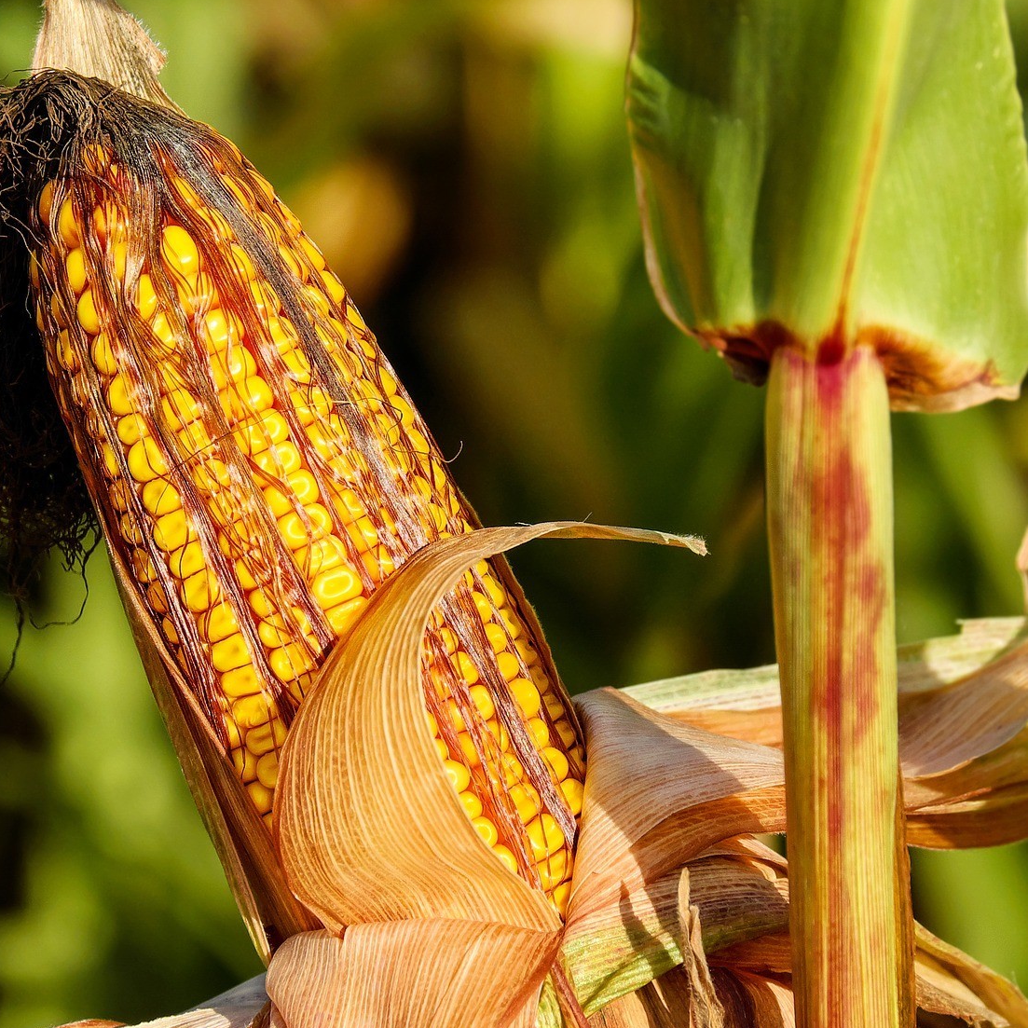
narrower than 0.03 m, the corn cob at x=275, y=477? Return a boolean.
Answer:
false
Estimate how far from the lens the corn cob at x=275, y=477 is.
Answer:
0.349 m
